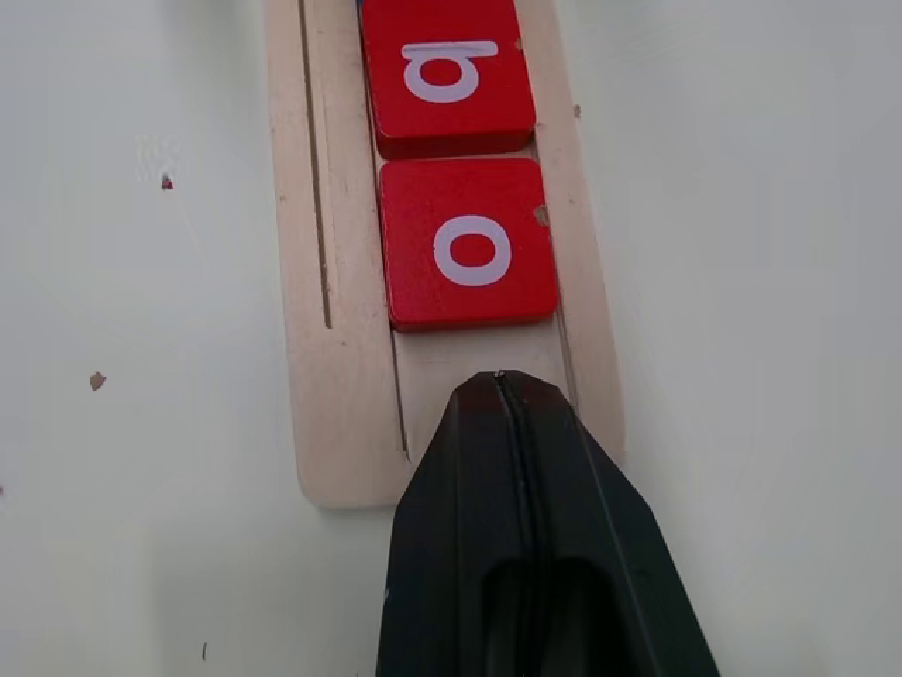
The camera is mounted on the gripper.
Estimate the width of the red tile: is it above 0.013 m?
[A] No
[B] Yes
Answer: B
Image question: is the red tile up or down from the wooden tray seen at (x=371, y=387)?
[A] up
[B] down
Answer: A
